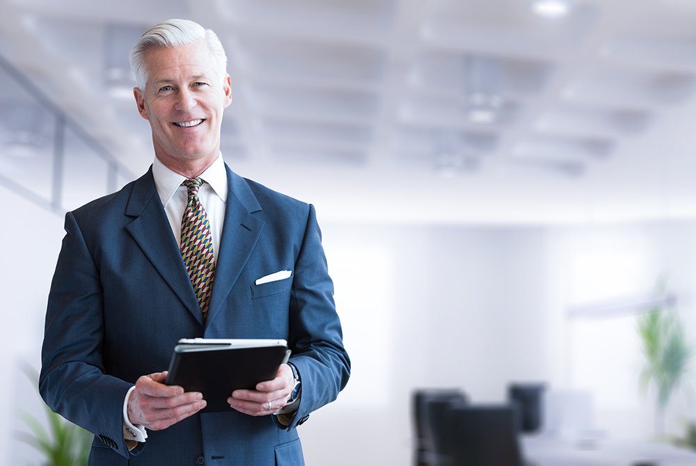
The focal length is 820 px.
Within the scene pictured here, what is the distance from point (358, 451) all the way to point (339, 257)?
8.17ft

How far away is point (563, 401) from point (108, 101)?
434 cm

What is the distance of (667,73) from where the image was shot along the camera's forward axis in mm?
5238

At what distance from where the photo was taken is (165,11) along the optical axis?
153 inches

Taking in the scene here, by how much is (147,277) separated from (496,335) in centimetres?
1000

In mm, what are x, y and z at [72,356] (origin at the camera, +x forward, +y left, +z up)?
(1291, 431, -193)

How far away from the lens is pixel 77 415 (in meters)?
1.28

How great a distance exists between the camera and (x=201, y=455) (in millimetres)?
1305

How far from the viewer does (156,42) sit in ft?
4.38

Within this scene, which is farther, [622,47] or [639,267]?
[639,267]

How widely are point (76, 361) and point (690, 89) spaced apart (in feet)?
16.1

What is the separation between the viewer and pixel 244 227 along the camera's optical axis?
138 cm

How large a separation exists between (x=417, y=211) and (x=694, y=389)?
393cm

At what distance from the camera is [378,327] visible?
35.2ft

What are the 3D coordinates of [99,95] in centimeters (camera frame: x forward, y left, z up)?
(525, 158, 87)

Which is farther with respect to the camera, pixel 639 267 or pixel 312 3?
pixel 639 267

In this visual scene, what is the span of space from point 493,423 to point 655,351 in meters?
5.04

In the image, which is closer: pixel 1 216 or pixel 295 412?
pixel 295 412

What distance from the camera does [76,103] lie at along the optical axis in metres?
5.44

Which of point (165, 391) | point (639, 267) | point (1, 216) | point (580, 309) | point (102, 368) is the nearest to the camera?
point (165, 391)

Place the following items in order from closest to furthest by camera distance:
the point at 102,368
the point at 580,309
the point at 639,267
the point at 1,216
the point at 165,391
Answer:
the point at 165,391 → the point at 102,368 → the point at 1,216 → the point at 580,309 → the point at 639,267

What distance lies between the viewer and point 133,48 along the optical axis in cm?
136

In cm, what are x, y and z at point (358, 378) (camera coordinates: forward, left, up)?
(1066, -14, -189)
